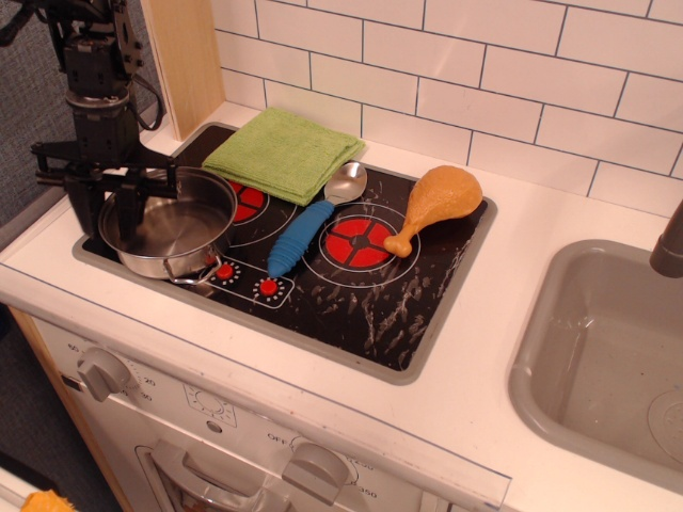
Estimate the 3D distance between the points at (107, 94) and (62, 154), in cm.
6.2
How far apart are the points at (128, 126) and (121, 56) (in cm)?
6.0
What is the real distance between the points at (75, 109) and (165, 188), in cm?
7.9
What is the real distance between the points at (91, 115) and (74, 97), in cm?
1.5
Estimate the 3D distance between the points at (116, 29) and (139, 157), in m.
0.09
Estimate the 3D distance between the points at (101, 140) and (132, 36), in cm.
7.2
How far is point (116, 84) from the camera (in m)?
0.43
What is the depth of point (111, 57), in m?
0.41
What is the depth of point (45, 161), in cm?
46.4
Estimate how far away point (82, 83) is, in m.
0.42
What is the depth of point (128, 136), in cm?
46.5
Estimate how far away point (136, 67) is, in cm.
44.4
